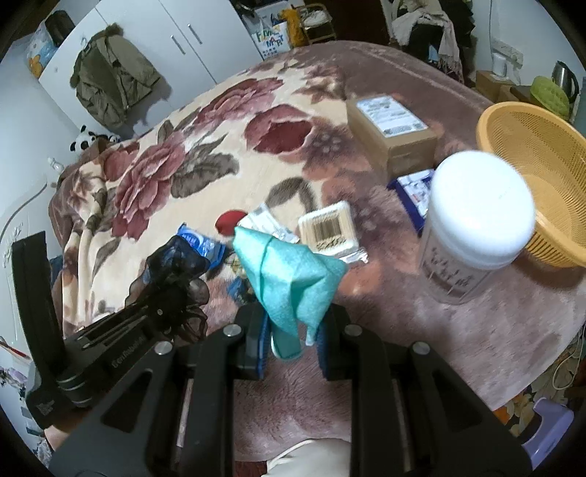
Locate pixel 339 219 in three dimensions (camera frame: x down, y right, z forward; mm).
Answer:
(-18, 64, 286)

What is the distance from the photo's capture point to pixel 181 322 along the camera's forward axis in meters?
0.179

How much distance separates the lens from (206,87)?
134.2cm

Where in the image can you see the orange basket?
(531,154)

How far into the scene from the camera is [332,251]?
0.273 m

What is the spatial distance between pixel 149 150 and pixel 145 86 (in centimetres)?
72.6

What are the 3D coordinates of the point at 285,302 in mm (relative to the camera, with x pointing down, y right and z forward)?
(27, -2, 85)

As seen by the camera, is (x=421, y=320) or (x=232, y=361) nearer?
(x=232, y=361)

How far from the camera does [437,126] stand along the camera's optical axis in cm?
32.7

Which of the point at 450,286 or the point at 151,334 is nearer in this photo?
the point at 151,334

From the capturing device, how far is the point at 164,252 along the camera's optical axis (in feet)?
0.597

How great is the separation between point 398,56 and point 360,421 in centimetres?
87.4

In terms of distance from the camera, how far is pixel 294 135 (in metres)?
0.452

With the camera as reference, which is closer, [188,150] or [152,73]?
[188,150]

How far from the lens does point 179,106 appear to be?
1389mm

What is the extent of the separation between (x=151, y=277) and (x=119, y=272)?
0.489 meters

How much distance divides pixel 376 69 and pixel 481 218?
1.993ft

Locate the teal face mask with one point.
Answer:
(289, 279)

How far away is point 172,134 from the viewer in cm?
86.4
